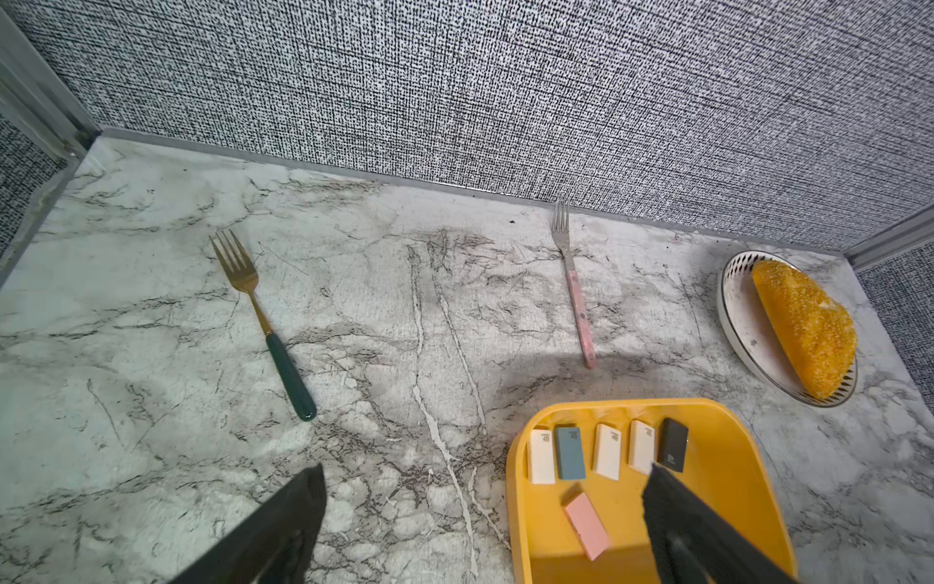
[request] Suppose the green-handled fork at x=235, y=258 is to be moved into the dark eraser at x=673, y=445's column of the photo. Is the needed shift toward the left?
A. no B. yes
[reply] A. no
[request] If objects in the photo were listed from top to bottom, which of the pink-handled fork at x=559, y=224 or the dark eraser would come later?
A. the dark eraser B. the pink-handled fork
[reply] A. the dark eraser
[request] When pixel columns are numbered from the right, which object has the smaller column index, the pink-handled fork at x=559, y=224 or the green-handled fork at x=235, y=258?
A. the pink-handled fork B. the green-handled fork
[reply] A. the pink-handled fork
[request] If this photo were printed mirror-reversed across a two-page spread, which page would the dark eraser be on, right or left?
A. left B. right
[reply] A. left
